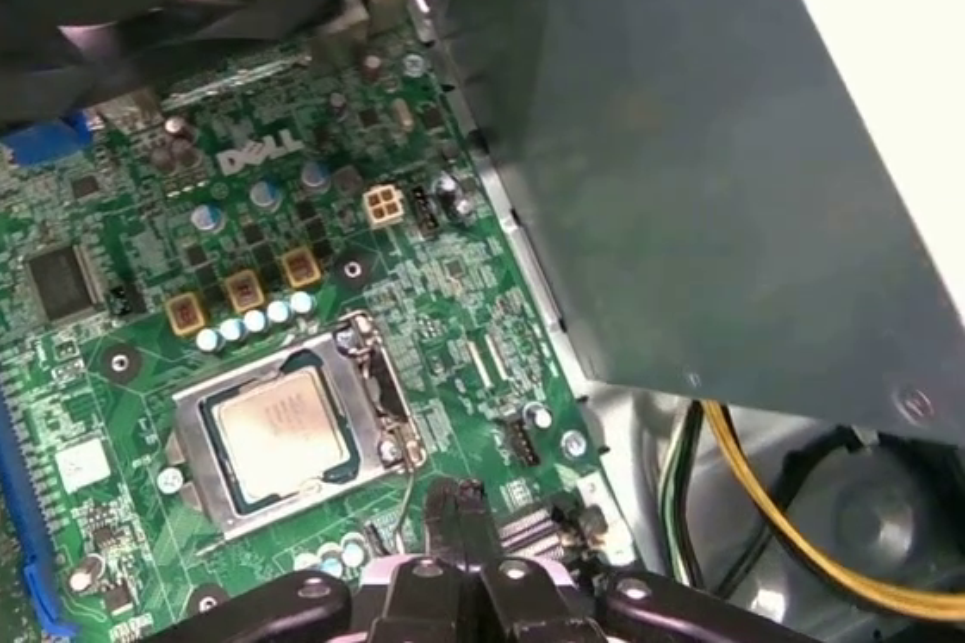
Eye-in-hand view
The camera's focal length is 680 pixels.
1. From this photo, how wide is the CPU socket in centimetres? A rough figure will do.
5 cm
2. How long is the CPU socket in centimetres? A rough figure will do.
7 cm
3. Report the point-to-point distance between the green motherboard at pixel column 304, row 207 and the CPU socket at pixel column 300, row 426. Report lengths in centimetres. A rough figure will do.
7 cm
